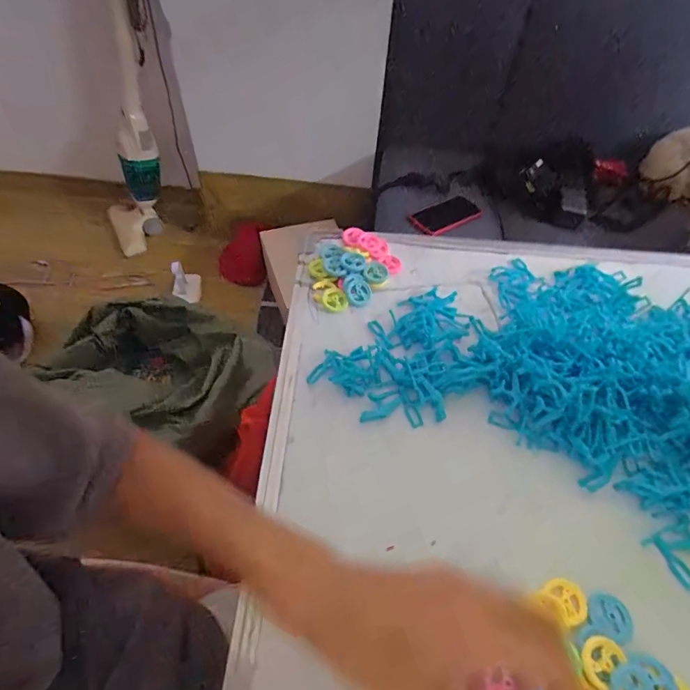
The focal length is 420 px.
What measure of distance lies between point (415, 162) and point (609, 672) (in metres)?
0.94

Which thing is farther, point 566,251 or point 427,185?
point 427,185

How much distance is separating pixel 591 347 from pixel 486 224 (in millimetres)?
602

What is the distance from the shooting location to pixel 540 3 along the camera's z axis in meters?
0.81

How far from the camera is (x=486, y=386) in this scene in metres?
0.38

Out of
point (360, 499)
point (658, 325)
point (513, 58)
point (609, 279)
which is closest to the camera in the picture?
point (360, 499)

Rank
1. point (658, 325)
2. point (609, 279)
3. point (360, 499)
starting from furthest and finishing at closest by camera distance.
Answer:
1. point (609, 279)
2. point (658, 325)
3. point (360, 499)

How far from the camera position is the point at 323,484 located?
362 mm

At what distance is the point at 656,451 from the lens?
0.35m

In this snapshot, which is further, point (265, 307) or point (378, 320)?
point (265, 307)

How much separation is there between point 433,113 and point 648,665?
0.96m

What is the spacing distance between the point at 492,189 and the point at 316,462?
0.79 meters

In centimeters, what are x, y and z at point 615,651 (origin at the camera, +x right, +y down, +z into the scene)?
(17.3, 19.7, 27.0)

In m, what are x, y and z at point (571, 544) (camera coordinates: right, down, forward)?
(0.181, 0.160, 0.337)

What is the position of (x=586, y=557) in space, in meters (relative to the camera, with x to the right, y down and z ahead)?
(0.189, 0.166, 0.330)

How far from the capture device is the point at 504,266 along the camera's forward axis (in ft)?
1.67

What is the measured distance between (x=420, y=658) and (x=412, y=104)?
98.7 centimetres

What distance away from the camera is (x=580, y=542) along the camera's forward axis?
33.6 centimetres

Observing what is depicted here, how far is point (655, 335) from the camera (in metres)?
0.42

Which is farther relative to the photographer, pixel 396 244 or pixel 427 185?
pixel 427 185

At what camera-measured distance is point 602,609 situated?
29.4cm

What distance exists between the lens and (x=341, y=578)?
23.5cm
